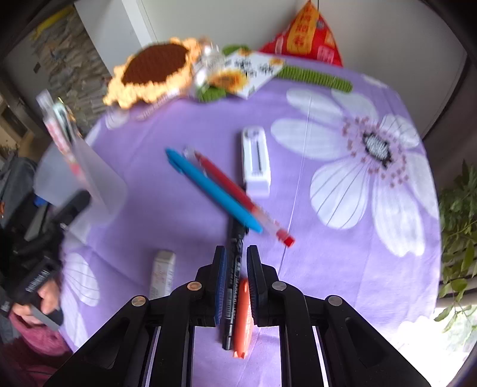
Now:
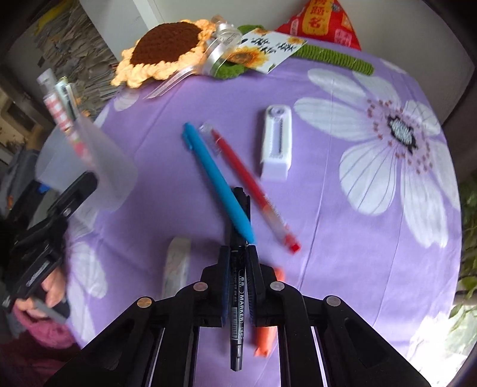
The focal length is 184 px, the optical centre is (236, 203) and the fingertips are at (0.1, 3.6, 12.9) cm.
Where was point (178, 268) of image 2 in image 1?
[163, 279]
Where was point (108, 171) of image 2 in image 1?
[100, 189]
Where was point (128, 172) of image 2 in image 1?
[118, 190]
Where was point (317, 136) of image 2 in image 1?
[290, 157]
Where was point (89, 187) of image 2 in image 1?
[82, 204]
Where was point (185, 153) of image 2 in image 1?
[172, 171]
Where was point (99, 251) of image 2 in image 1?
[91, 262]
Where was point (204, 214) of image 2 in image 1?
[188, 229]
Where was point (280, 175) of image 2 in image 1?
[262, 191]
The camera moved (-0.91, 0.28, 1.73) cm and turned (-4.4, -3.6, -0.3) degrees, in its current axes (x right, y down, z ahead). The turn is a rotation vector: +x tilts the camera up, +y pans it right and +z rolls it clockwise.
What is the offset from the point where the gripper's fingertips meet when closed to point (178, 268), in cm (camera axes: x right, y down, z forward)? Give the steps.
Match in image 1: (163, 279)
Lens distortion: too large to triangulate
Depth ≈ 12.7 cm
Right of the camera ≈ -4.4 cm
Down from the camera ≈ 4.9 cm
From the fingertips = (right, down, depth) - fingertips = (-4.4, 4.9, 12.7) - (0.1, 3.6, 12.9) = (-4.5, 1.3, -0.2) cm
Would the fingertips close on that exact spot? maybe
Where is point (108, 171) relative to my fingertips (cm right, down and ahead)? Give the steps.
Match in image 1: (100, 189)
Lens distortion: too large to triangulate
Depth ≈ 13.7 cm
Right of the camera ≈ -11.8 cm
Down from the camera ≈ -3.0 cm
From the fingertips = (right, down, depth) - fingertips = (-11.8, -3.0, 13.7) - (0.1, 3.6, 12.9) = (-11.9, -6.6, 0.8) cm
Would the fingertips close on that exact spot? no
